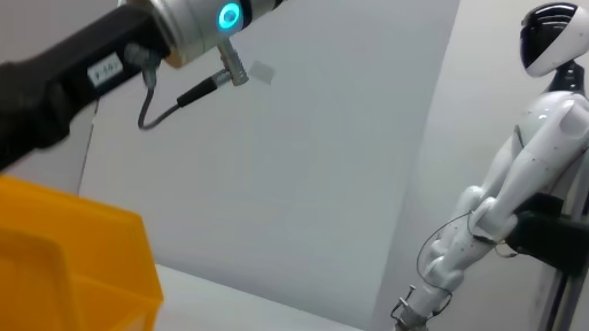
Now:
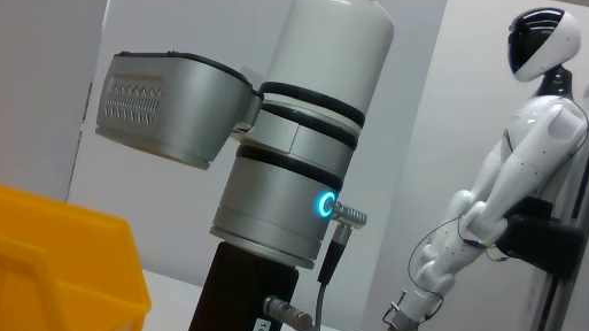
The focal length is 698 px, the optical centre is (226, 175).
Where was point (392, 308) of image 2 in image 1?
[400, 304]
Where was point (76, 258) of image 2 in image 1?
[89, 251]
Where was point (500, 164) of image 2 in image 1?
[510, 160]
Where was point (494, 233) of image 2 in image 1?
[504, 230]
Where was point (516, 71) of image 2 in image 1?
[528, 66]
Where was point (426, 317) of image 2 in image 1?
[434, 313]
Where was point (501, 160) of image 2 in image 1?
[512, 156]
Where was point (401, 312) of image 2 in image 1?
[409, 307]
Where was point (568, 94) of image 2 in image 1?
[581, 90]
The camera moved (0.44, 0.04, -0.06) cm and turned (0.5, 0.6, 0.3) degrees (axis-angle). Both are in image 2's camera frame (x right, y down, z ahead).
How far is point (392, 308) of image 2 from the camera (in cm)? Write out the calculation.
Same point in image 1: (400, 304)
Lens distortion: small
Without the rotation = (400, 304) rotated by (-0.5, -0.6, -0.3) degrees = (393, 309)
Shift in x = 393 - 392 = 1 px, too small to triangulate
Depth ≈ 211.4 cm
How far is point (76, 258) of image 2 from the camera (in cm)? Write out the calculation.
Same point in image 1: (89, 251)
Lens distortion: small
Without the rotation = (89, 251) rotated by (-0.5, -0.6, -0.3) degrees = (82, 258)
Shift in x = 82 - 76 = 6 px, too small to triangulate
Depth ≈ 55.3 cm
